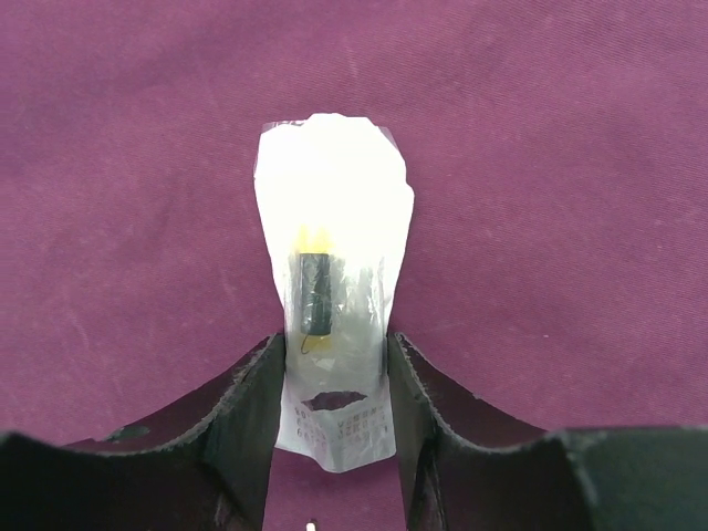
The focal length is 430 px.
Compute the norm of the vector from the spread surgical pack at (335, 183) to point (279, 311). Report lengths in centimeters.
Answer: About 4.8 cm.
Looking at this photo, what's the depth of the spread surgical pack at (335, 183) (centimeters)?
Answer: About 13.9 cm.
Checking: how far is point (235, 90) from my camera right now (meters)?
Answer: About 0.148 m.
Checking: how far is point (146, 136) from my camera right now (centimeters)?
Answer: About 15.0 cm.
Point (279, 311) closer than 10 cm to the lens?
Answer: Nope.
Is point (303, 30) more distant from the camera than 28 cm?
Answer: Nope.
